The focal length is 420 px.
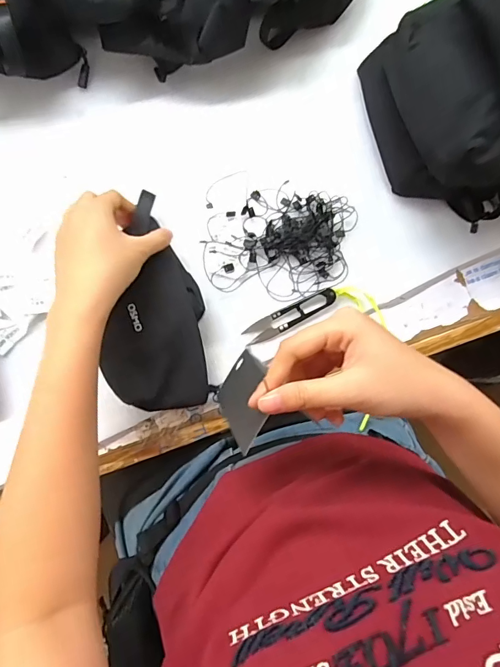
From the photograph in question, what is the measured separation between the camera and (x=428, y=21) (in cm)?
39.2

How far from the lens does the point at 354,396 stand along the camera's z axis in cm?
25.9

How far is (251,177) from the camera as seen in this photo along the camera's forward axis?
0.454 meters

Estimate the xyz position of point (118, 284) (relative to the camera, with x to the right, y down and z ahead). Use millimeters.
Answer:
(-107, -40, 341)

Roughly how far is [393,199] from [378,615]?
39.3cm

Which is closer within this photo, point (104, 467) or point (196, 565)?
point (196, 565)

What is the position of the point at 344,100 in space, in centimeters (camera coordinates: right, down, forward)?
(10.6, -26.2, 47.0)

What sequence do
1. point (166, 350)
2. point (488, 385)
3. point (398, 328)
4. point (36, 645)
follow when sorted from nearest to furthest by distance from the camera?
point (36, 645) → point (166, 350) → point (398, 328) → point (488, 385)

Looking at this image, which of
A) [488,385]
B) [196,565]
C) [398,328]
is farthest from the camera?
[488,385]

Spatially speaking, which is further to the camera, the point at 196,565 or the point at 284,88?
the point at 284,88

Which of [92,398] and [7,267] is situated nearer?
[92,398]

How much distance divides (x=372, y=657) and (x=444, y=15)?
1.646 feet

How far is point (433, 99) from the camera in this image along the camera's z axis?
1.214 ft

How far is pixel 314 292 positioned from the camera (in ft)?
1.435

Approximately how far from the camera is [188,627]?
293 millimetres

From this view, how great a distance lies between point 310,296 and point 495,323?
203mm

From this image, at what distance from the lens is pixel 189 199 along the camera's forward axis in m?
0.450

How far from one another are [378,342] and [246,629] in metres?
0.193

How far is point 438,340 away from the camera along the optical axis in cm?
44.2

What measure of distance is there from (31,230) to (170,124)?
0.188 m

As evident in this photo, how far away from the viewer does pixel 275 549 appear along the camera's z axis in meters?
0.286

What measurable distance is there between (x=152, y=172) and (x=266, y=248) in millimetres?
150

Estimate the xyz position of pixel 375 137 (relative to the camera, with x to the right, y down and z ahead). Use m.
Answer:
(0.135, -0.210, 0.450)
